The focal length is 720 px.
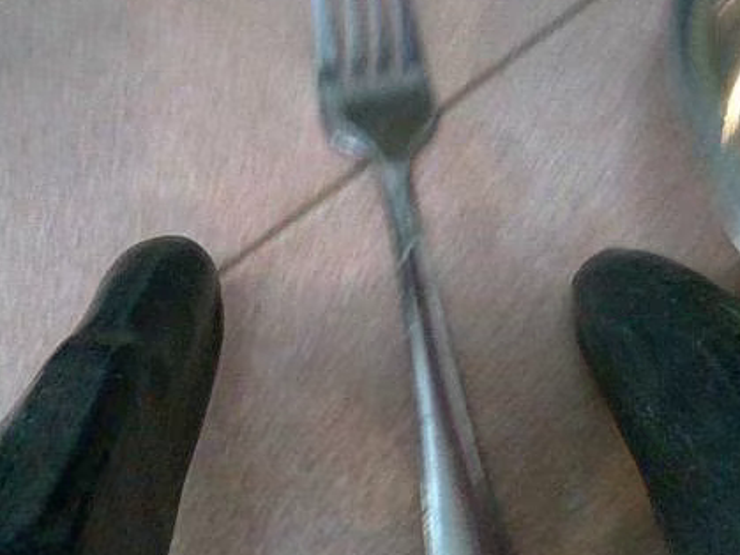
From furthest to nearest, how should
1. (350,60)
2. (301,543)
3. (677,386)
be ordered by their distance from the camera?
(350,60)
(301,543)
(677,386)

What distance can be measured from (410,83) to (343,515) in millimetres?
88

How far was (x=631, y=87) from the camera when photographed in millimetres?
141

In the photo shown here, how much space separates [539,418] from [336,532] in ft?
0.107

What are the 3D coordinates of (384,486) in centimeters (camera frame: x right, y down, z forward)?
(0.2, 2.9, 9.8)

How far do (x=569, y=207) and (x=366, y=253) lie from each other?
3.7 centimetres

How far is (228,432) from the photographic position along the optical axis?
10.8 centimetres

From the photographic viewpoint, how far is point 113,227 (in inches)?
5.25

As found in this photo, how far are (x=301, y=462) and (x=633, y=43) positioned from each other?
0.110 meters

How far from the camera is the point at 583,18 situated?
0.507ft

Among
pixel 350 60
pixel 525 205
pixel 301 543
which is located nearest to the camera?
pixel 301 543

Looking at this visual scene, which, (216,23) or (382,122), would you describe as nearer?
(382,122)

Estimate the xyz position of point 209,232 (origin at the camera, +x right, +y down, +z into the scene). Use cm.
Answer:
(-3.0, -0.8, 13.1)

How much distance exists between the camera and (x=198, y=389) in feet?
0.307

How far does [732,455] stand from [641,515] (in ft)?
0.115

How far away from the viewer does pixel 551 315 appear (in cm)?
11.1

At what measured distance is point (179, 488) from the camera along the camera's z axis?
0.088m

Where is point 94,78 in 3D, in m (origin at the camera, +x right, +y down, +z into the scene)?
(-0.062, -0.045, 0.156)

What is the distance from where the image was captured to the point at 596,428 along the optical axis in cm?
10.1

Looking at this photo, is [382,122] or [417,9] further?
[417,9]

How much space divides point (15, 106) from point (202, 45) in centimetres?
4.3

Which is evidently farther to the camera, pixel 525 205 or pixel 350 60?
pixel 350 60

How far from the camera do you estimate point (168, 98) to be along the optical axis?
0.151 metres
